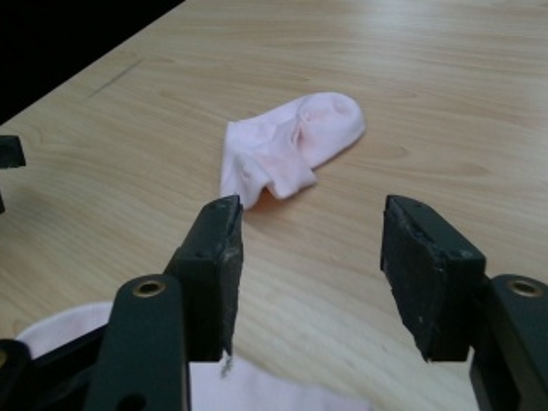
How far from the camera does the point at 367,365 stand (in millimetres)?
168

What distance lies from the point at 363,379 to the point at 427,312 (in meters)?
0.104

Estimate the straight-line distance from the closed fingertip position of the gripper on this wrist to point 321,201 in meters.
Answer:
0.128

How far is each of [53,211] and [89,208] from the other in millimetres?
34

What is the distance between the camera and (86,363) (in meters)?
0.067

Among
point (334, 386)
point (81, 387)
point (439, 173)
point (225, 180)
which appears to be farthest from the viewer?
point (225, 180)

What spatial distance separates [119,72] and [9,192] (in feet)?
0.618

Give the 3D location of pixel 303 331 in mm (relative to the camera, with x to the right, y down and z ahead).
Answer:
(15, 63, 186)

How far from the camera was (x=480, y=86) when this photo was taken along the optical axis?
10.66 inches

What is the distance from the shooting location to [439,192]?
219 millimetres

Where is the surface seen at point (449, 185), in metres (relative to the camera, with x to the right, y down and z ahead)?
(0.105, -0.012, 0.220)

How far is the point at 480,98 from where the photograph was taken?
263mm

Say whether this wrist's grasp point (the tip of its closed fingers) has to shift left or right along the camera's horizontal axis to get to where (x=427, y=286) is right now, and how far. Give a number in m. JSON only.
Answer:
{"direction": "right", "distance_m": 0.020}

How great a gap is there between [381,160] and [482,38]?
164mm

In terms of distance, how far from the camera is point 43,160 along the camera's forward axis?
353 millimetres

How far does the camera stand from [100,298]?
230 mm

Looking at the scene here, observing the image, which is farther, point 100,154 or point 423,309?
point 100,154

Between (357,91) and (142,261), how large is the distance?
21.0 cm

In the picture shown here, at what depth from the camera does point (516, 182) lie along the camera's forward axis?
0.210 metres

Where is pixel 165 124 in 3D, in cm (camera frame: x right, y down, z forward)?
(-10.0, -7.5, 34.3)

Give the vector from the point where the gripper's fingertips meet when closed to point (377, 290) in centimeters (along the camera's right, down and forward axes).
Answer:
(4.2, 3.5, 7.8)

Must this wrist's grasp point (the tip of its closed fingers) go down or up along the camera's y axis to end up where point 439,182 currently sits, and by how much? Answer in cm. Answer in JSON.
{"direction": "up", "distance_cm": 2.3}

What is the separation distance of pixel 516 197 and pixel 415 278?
0.161 m

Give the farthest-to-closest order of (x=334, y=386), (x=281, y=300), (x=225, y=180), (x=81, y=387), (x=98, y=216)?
(x=98, y=216) > (x=225, y=180) > (x=281, y=300) > (x=334, y=386) > (x=81, y=387)

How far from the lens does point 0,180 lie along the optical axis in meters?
0.347

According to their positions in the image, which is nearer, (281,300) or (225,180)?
(281,300)

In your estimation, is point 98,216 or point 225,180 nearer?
point 225,180
